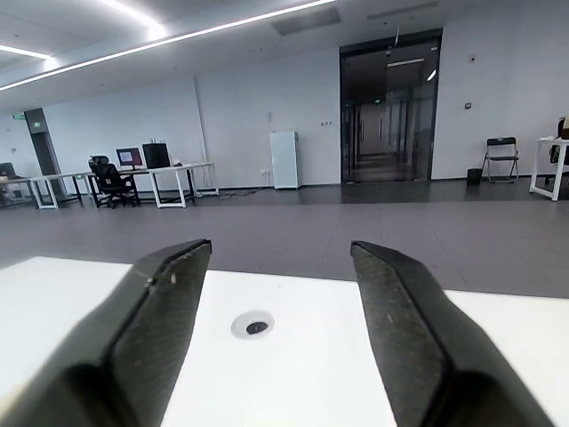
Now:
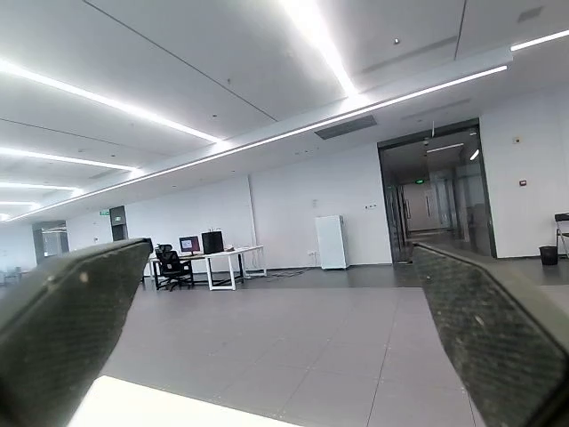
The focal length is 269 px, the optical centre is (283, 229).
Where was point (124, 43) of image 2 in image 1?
out of view
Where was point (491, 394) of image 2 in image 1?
on the gripper
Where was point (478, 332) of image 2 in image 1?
on the gripper
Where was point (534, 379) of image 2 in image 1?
on the gripper
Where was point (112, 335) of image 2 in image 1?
on the gripper
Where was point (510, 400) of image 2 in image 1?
on the gripper
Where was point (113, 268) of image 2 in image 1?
on the gripper
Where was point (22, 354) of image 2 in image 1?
on the gripper
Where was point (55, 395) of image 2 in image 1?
on the gripper
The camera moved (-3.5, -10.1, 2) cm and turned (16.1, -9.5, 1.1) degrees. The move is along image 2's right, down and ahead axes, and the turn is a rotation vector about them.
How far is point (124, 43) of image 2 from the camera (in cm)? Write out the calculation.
In image 1: out of view, so can't triangulate
Depth ≈ 194.9 cm
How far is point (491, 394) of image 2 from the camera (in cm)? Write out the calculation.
In image 1: it moves with the camera, so can't triangulate
Depth ≈ 6.0 cm
